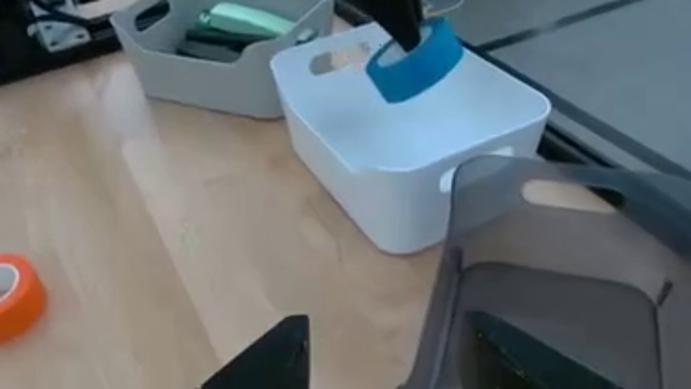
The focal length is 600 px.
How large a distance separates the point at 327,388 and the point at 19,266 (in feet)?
0.762

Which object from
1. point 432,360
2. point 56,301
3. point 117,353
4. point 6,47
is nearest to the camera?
point 432,360

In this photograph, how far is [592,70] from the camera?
7.934 feet

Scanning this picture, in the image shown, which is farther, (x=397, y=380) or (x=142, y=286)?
(x=142, y=286)

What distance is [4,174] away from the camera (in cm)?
53.0

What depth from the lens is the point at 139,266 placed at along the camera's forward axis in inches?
16.85

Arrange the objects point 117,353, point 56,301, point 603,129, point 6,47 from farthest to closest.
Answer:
point 603,129, point 6,47, point 56,301, point 117,353

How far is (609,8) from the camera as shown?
284.8 centimetres

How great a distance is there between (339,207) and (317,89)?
0.386 ft

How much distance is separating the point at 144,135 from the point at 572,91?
2.069m

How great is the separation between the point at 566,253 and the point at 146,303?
0.923ft

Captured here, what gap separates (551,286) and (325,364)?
155mm

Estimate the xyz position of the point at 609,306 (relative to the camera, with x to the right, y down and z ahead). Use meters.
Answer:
(0.163, 0.070, 0.369)

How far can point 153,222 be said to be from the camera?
1.529 ft

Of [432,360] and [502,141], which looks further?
[502,141]

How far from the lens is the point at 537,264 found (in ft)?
1.299

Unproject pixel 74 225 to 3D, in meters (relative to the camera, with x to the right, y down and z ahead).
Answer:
(-0.218, 0.025, 0.468)

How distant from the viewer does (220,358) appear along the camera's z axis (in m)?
0.360

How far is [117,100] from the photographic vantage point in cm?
62.2

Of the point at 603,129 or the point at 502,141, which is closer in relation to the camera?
the point at 502,141

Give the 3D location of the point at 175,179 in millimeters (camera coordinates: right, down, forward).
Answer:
(-146, -12, 508)

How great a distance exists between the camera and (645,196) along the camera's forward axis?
346 millimetres

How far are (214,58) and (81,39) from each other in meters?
0.194
